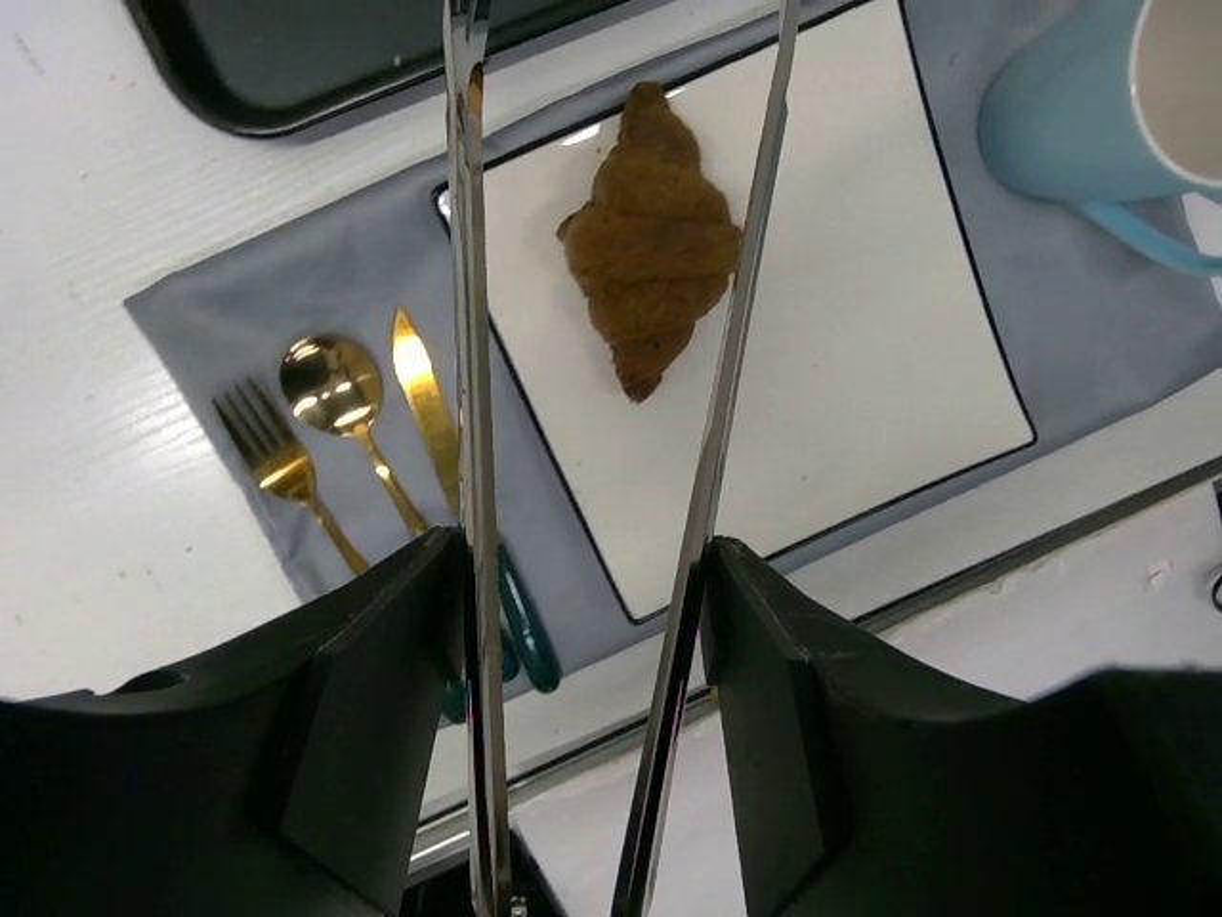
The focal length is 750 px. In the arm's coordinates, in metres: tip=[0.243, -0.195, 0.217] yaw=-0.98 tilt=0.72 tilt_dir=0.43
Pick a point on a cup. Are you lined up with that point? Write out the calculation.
Cup: pixel (1100, 119)
Going straight down, the gripper lands at: (542, 429)
Gap right in the picture ≈ 0.197 m
Gap up in the picture ≈ 0.120 m
Picture right, in the arm's axes = (cos(yaw), sin(yaw)) = (cos(-0.98), sin(-0.98)) = (0.557, -0.830)
Picture up, in the arm's axes = (-sin(yaw), cos(yaw)) = (0.830, 0.557)
Move = gap right · picture right + gap up · picture up = 0.197 · (0.557, -0.830) + 0.120 · (0.830, 0.557) = (0.209, -0.097) m
New position = tip + move = (0.243, -0.195) + (0.209, -0.097) = (0.452, -0.292) m
Distance to move = √(0.209² + (-0.097)²) = 0.230 m
Lined up (within 0.02 m)? 0.230 ≥ 0.02, so no
